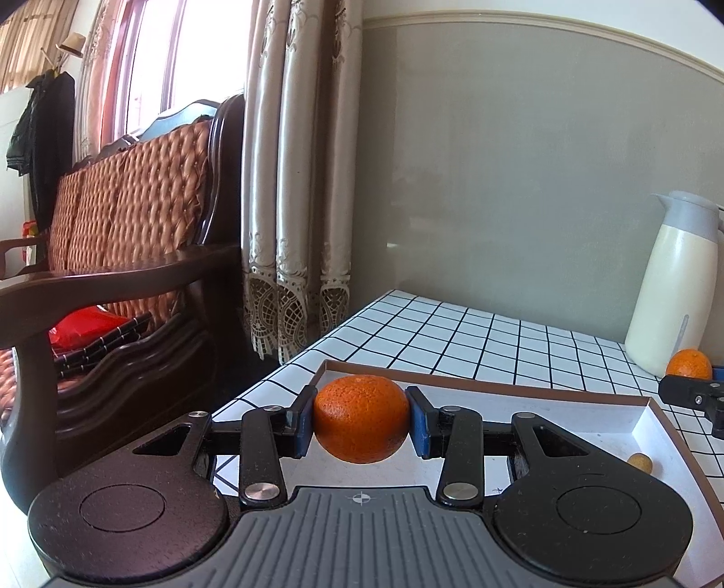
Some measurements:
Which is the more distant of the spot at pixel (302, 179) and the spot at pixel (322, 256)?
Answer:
The spot at pixel (322, 256)
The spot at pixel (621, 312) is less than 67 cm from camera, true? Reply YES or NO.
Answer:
YES
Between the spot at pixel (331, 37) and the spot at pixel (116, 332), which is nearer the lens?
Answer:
The spot at pixel (331, 37)
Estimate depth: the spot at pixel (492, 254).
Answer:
55.5 cm
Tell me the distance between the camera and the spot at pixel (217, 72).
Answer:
84.2 cm
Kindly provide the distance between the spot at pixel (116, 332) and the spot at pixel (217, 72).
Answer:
88.7 cm
